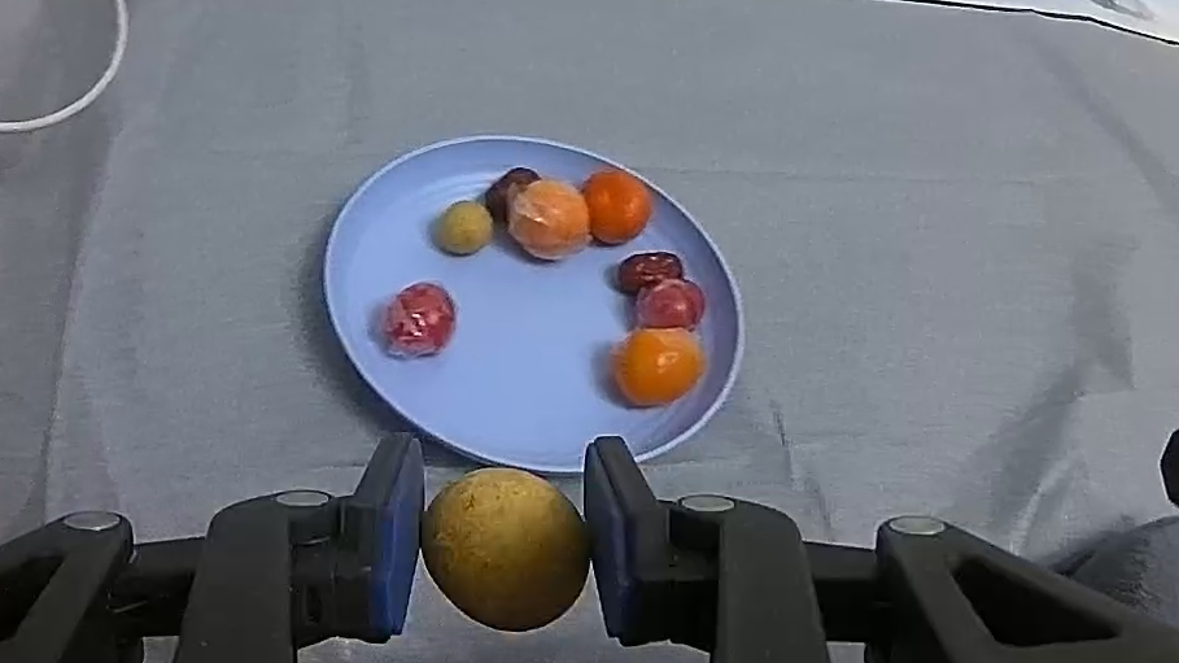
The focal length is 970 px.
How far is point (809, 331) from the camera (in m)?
0.484
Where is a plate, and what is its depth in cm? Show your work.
Location: (519, 392)
Edges: (325, 267), (742, 342)
Size in pixels = sqrt((742 - 325)^2 + (342 - 267)^2) = 424 px
Actual size: about 20.0 cm
Depth = focal length * actual size / size in pixels = 970 * 20.0 / 424 = 45.8 cm
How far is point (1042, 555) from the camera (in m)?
0.400
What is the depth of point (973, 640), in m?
0.069
